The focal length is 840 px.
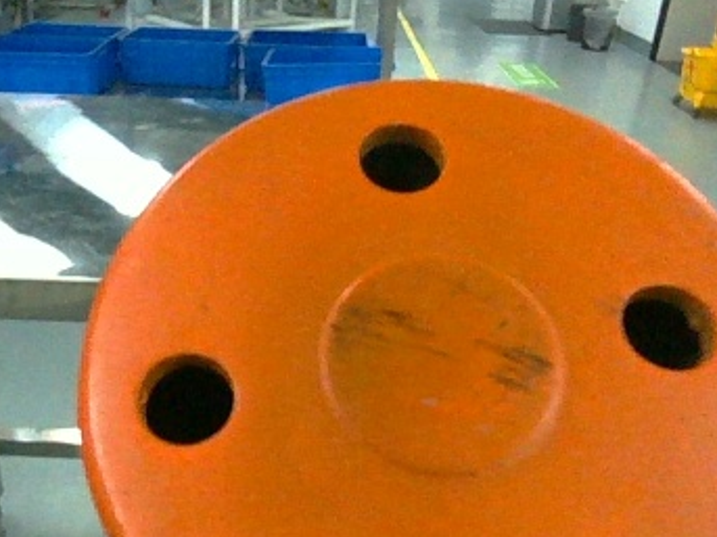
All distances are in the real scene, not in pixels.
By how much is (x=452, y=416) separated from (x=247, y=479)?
0.020 meters

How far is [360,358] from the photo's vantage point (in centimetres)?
8.0

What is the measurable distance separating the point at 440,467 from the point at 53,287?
0.627m

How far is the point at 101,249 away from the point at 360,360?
673 millimetres

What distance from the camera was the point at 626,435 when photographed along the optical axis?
78 mm

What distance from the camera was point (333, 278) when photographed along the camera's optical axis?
3.26 inches

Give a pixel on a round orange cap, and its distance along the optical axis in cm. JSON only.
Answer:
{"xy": [448, 418], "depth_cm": 7.8}

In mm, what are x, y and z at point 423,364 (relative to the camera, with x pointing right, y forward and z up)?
(6, 80, -9)

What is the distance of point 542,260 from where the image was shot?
8.4 cm

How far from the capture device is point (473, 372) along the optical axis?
0.260 ft

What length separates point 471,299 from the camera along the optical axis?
8.3 centimetres

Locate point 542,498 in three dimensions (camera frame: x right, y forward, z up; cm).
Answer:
(1.6, 7.5, -2.1)

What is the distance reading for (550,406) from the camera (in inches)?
3.08

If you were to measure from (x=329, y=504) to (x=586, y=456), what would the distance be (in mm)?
24

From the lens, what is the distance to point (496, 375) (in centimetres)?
7.9
